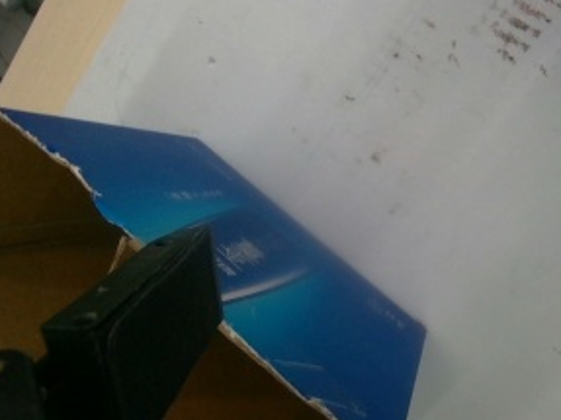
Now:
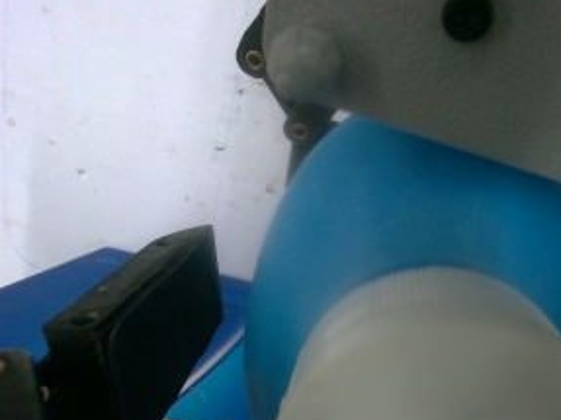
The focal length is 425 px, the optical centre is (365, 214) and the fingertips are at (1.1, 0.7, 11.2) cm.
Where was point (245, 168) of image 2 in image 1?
[362, 127]
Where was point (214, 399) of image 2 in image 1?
[263, 320]
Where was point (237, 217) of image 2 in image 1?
[331, 168]
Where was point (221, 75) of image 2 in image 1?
[385, 31]
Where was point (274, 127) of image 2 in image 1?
[411, 102]
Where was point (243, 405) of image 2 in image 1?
[295, 338]
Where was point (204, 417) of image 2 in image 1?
[251, 333]
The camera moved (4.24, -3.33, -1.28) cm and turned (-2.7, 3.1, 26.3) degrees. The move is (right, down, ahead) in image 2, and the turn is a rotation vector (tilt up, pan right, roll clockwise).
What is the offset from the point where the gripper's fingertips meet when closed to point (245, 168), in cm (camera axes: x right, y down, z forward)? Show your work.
Same point in image 1: (362, 127)
Lens distortion: small
Corrected for the turn = (362, 127) rotated by (2.7, -3.1, -26.3) degrees = (296, 122)
Shift in x = 296 - 245 = 51 px
Pixels from centre = 296 - 365 = -69 px
Depth = (focal length × move right - pixels from centre × move ahead) / shift = (425 × 4.24 - (-69) × (-1.28)) / 51 = (1802 - 88.32) / 51 = 1713.68 / 51 = 33.6 cm
Right of the camera = (x - centre x) × depth / focal length = (245 - 365) × 33.6 / 425 = -9.5 cm
Down from the camera = (y - centre y) × depth / focal length = (168 - 214) × 33.6 / 425 = -3.6 cm
From the fingertips = (right, down, depth) - fingertips = (-9.5, -3.6, 33.6) - (1.1, 0.7, 11.2) = (-10.6, -4.3, 22.4) cm
Is that point where the fingertips would close? no
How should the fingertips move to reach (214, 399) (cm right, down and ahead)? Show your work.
Same point in image 1: (263, 320)
Lens distortion: small
Corrected for the turn = (263, 320) rotated by (2.7, -3.1, -26.3) degrees = (294, 340)
Shift in x = 294 - 214 = 80 px
Pixels from centre = 294 - 365 = -71 px
Depth = (focal length × move right - pixels from centre × move ahead) / shift = (425 × 4.24 - (-71) × (-1.28)) / 80 = (1802 - 90.88) / 80 = 1711.12 / 80 = 21.4 cm
Right of the camera = (x - centre x) × depth / focal length = (214 - 365) × 21.4 / 425 = -7.6 cm
Down from the camera = (y - centre y) × depth / focal length = (399 - 214) × 21.4 / 425 = 9.3 cm
From the fingertips = (right, down, depth) - fingertips = (-7.6, 9.3, 21.4) - (1.1, 0.7, 11.2) = (-8.7, 8.6, 10.2) cm
Is that point where the fingertips would close? no
